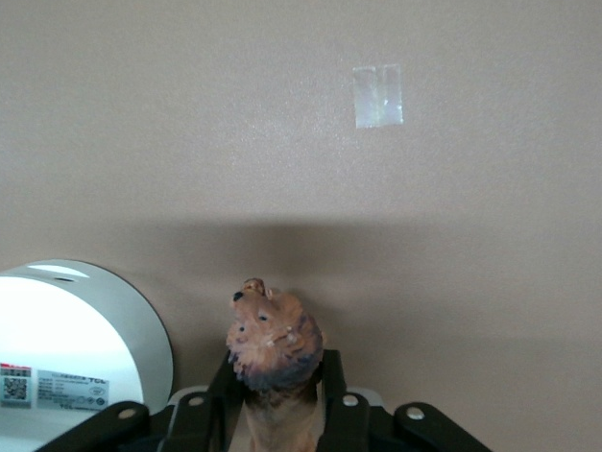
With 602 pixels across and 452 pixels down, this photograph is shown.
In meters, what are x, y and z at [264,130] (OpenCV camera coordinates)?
(-0.018, -0.048, 0.189)

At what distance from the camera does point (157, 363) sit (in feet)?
0.612

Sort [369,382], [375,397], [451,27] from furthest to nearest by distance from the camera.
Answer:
[369,382]
[451,27]
[375,397]

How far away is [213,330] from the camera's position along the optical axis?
20.1 cm

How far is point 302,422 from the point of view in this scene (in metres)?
0.151

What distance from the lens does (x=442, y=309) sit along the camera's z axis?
0.197 metres

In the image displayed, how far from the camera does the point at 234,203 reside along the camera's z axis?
193 millimetres

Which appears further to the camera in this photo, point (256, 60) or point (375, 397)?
point (256, 60)

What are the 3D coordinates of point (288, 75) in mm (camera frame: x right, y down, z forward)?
(-6, -75, 186)

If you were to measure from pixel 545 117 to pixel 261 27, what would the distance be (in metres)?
0.149

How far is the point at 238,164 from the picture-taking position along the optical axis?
0.626 feet

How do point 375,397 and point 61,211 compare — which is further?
point 61,211

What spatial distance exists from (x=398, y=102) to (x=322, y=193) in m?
0.059

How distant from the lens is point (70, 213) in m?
0.196

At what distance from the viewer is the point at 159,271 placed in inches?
7.79

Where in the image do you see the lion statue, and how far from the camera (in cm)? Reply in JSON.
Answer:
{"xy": [274, 343], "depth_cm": 13.1}

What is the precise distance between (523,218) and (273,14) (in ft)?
0.536

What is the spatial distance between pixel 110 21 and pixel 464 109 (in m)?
0.181
